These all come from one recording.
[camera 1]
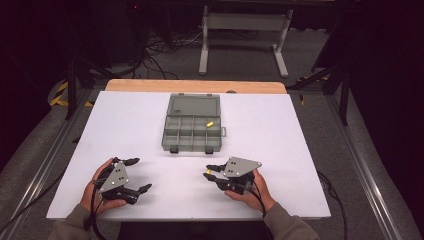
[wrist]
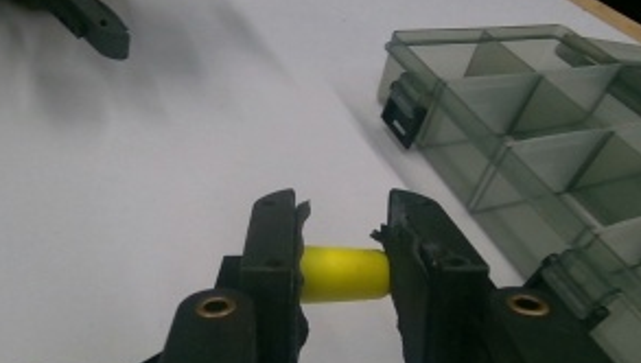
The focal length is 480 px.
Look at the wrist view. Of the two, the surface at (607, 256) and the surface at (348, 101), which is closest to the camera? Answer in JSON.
{"result": "surface at (607, 256)"}

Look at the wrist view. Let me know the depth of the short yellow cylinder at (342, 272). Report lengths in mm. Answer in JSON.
{"result_mm": 86}

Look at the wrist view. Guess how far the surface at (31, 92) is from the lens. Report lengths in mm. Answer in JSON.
{"result_mm": 238}

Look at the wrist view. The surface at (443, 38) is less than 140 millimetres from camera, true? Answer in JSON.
{"result": false}

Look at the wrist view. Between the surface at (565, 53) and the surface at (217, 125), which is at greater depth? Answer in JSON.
{"result": "surface at (565, 53)"}

